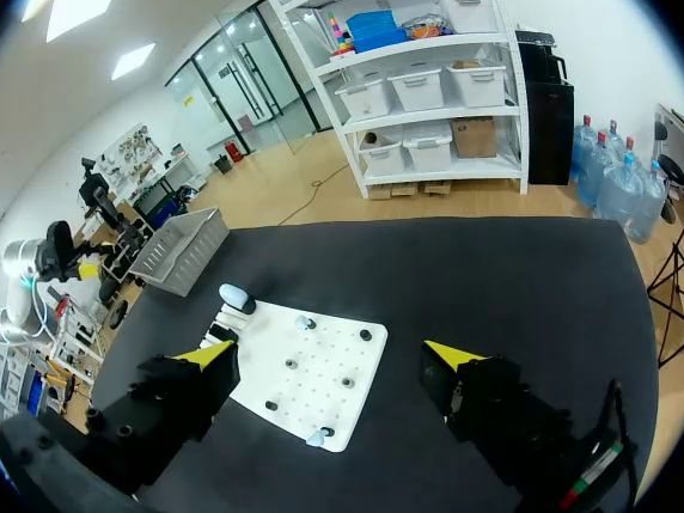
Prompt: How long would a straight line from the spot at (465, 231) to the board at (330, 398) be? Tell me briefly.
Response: Just about 0.292 meters.

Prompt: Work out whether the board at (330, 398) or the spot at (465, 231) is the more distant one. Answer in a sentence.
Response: I'd go with the spot at (465, 231).

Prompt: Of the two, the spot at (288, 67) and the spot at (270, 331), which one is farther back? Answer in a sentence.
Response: The spot at (288, 67) is further away.

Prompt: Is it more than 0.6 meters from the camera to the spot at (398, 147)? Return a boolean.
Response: True

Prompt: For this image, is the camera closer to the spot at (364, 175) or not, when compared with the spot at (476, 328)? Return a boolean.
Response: False

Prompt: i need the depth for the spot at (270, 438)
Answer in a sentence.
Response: The depth is 0.237 meters.

